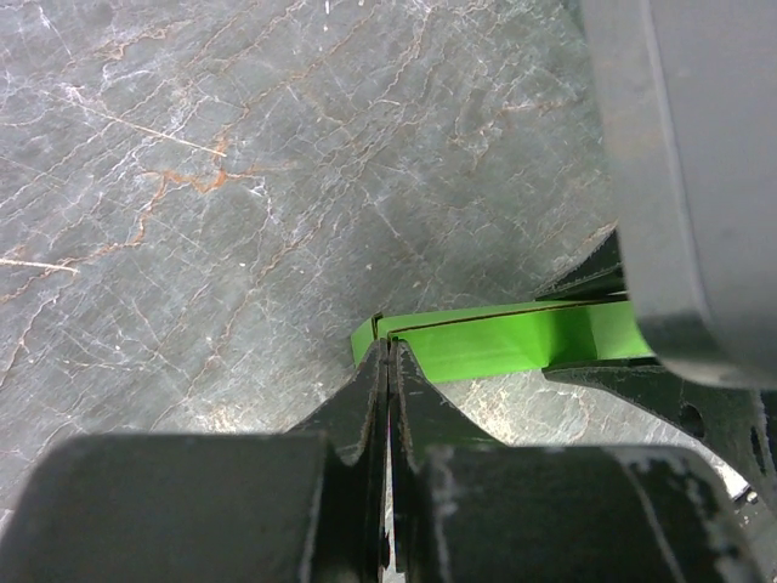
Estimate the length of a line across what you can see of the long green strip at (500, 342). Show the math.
Actual span ≈ 2.4 cm
Edge pixels: (497, 307), (504, 373)
Apparent span = √((504 − 497)² + (373 − 307)²) = 66 px
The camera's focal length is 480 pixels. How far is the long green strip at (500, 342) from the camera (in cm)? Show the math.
Depth = focal length × actual span / apparent span = 480 × 2.4 / 66 = 17.5 cm
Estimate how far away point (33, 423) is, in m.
0.212
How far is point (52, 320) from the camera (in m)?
0.218
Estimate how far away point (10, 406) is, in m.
0.211
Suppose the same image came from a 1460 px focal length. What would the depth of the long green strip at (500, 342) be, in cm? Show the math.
Depth = focal length × actual span / apparent span = 1460 × 2.4 / 66 = 53.1 cm
